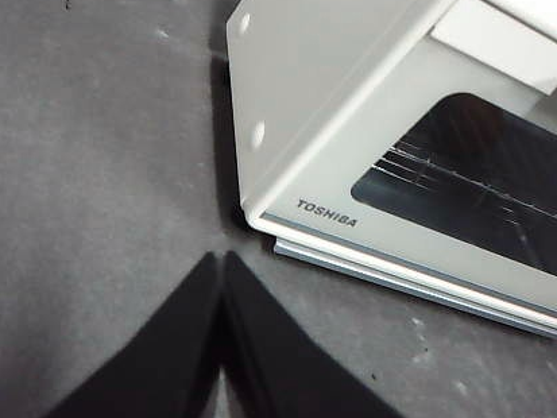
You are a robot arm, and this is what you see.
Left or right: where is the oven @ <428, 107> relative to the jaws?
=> right
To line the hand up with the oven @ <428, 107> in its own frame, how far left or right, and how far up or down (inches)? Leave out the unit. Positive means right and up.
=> [3.9, -1.0]
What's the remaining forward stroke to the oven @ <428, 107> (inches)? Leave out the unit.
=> 6.9
